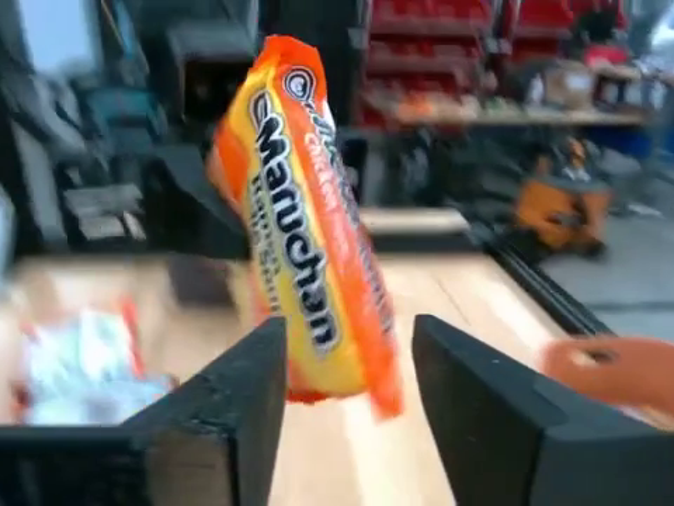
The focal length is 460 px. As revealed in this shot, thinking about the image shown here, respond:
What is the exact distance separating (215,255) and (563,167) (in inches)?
109.54

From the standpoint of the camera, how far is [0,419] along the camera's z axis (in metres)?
0.378

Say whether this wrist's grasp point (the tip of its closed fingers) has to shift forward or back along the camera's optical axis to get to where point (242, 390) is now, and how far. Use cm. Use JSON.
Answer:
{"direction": "back", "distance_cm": 4.3}

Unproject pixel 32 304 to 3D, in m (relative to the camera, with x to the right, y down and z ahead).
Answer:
(-0.380, 0.064, 0.535)

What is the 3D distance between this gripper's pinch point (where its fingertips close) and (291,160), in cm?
7.6

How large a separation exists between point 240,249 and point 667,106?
3695 mm

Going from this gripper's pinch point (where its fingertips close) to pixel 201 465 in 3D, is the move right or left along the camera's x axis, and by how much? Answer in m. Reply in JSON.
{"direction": "left", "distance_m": 0.017}

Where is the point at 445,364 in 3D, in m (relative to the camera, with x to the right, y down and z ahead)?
(0.020, 0.021, 0.087)

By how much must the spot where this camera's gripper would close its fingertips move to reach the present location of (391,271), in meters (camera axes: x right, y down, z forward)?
(0.076, 0.009, 0.569)

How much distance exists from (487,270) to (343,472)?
433 millimetres

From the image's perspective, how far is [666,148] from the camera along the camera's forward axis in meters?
3.187

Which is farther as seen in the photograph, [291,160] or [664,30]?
[664,30]

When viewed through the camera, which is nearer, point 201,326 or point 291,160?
point 291,160

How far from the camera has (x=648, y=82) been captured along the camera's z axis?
3036 millimetres

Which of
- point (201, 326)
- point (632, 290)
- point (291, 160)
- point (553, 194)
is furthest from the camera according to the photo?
point (553, 194)

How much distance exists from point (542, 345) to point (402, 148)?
2.486m

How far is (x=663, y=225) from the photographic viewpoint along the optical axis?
318.9 cm

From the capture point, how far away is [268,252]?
0.542ft

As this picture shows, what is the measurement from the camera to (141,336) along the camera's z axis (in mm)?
498

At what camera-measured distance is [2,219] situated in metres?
0.568

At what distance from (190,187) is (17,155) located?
50.7cm

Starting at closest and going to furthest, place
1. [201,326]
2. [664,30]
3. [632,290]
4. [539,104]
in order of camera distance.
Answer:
[201,326] → [632,290] → [664,30] → [539,104]

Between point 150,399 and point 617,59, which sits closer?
point 150,399

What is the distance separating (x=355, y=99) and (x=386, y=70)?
1.685 feet

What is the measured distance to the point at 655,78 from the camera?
2987 millimetres

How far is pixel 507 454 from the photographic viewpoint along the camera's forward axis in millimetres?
67

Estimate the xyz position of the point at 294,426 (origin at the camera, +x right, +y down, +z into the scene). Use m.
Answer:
(-0.039, 0.157, 0.405)
